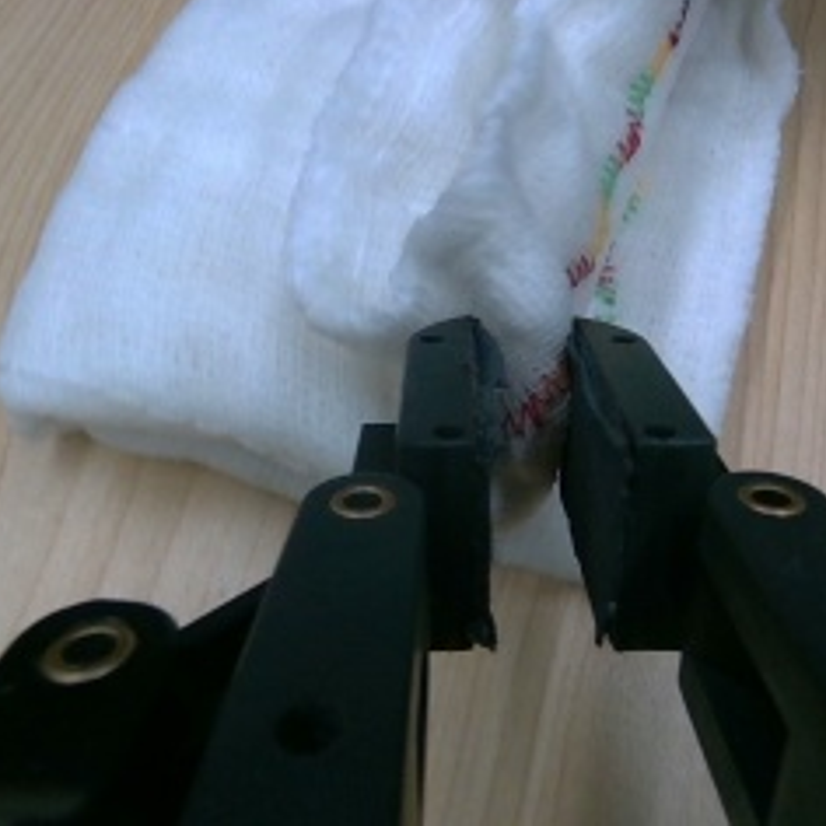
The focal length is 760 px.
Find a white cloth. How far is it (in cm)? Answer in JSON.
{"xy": [390, 159], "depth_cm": 10.0}
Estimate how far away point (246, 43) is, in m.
0.142
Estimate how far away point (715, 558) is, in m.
0.071
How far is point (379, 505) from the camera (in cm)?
7.3
